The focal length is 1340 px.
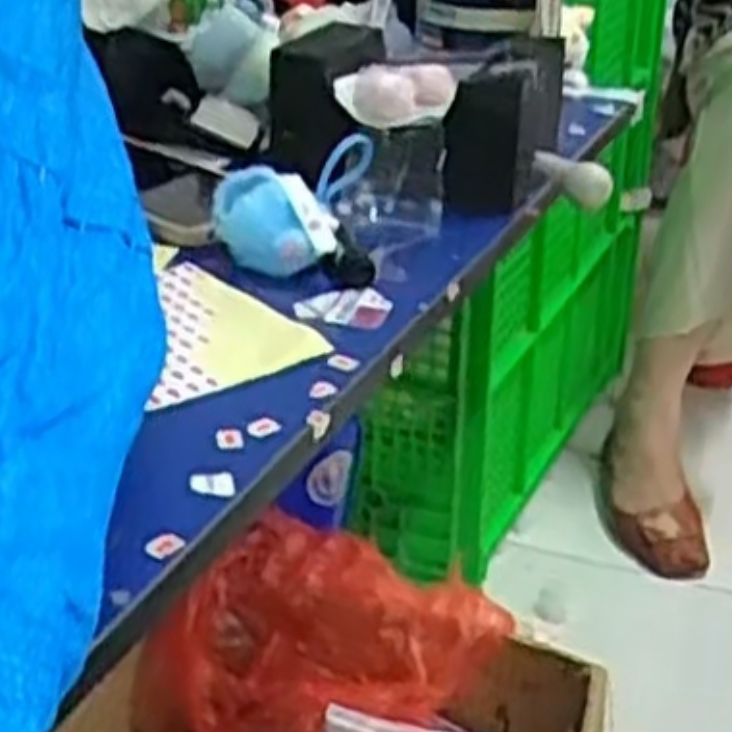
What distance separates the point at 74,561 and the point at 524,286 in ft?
3.001

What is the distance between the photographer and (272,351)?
58.5 centimetres

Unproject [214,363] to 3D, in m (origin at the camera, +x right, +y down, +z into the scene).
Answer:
(-0.065, -0.001, 0.571)

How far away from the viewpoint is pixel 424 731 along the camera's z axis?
0.876 m

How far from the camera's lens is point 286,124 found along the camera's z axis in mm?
784

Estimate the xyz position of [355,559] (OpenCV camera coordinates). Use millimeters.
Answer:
(-8, 135, 943)

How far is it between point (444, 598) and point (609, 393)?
0.741 meters

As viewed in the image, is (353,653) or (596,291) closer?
(353,653)

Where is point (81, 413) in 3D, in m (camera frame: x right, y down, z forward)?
(-0.088, 0.015, 0.414)

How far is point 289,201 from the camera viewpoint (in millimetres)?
631

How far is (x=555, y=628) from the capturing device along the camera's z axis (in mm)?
1261

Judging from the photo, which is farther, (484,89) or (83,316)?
(484,89)

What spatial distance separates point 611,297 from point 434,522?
475 millimetres

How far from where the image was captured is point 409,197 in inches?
28.62

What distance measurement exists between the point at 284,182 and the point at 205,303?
0.074 meters

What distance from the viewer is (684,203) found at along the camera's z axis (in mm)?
1359

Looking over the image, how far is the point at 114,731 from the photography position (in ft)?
2.794

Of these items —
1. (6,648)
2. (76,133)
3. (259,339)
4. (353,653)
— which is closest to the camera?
(6,648)

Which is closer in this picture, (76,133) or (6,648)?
(6,648)

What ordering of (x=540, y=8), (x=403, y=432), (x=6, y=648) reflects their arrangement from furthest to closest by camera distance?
(x=403, y=432), (x=540, y=8), (x=6, y=648)

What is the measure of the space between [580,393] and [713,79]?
17.09 inches

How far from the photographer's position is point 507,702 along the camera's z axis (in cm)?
89.7

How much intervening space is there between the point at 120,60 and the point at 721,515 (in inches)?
34.75
